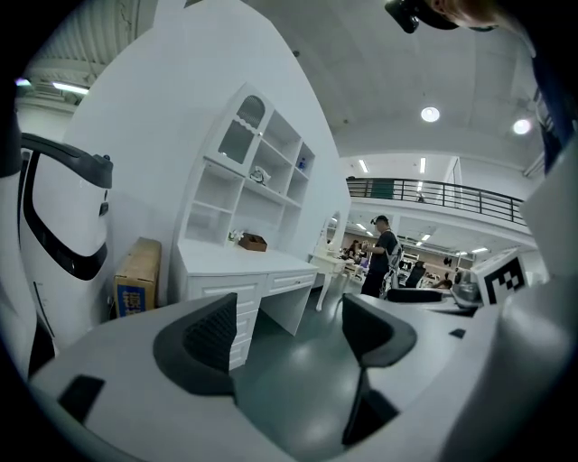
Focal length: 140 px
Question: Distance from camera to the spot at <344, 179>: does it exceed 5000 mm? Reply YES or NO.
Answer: NO

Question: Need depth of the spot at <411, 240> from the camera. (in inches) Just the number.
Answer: 137.5

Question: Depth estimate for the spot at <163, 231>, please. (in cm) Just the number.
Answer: 76.5

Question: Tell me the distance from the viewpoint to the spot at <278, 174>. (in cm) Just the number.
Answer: 123.5

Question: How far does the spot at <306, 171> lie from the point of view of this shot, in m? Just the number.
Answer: 1.387

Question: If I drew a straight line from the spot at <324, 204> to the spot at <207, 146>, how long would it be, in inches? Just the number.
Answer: 69.6

